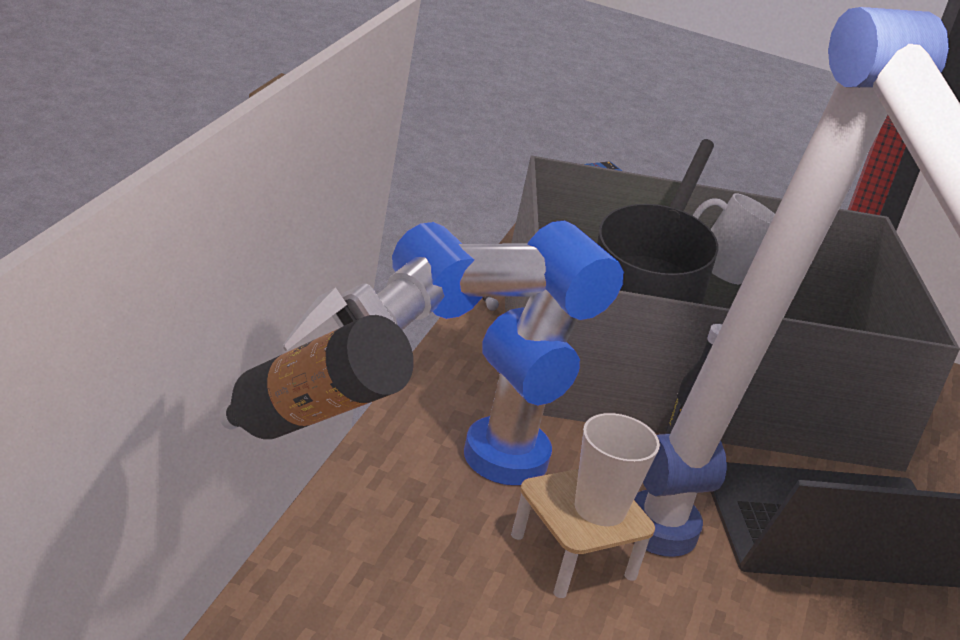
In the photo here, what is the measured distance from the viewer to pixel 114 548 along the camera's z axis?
6.029 ft

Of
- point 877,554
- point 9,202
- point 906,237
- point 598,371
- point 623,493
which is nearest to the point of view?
point 623,493

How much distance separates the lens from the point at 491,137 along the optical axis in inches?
194.54

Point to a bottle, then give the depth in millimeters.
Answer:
(321, 379), 1428 millimeters

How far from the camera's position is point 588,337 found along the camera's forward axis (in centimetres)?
185.2

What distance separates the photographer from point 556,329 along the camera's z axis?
1679mm

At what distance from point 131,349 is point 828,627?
3.071ft

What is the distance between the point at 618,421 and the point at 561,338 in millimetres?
140

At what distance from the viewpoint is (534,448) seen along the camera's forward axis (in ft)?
5.88

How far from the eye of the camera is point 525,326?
1692 millimetres

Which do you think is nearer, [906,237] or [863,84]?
[863,84]

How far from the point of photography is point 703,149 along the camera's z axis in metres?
2.04

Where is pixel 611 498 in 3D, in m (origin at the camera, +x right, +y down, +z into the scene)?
(0.155, 0.211, 1.576)

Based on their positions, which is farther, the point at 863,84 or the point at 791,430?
the point at 791,430

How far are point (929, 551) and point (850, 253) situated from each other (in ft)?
2.22

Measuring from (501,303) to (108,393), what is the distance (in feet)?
2.36

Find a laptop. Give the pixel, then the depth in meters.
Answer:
(839, 525), 1.628 meters

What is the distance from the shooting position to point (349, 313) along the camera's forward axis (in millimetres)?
1595

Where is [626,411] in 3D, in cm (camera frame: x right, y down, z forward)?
(21.0, 13.1, 191.8)
